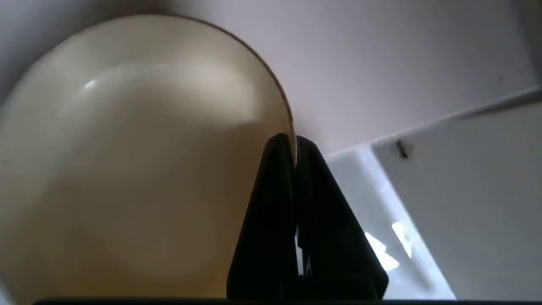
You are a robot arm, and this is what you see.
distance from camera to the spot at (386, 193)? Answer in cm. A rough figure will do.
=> 54
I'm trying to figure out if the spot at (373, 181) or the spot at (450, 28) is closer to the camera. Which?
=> spot at (450, 28)
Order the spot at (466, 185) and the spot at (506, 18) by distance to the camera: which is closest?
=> spot at (506, 18)
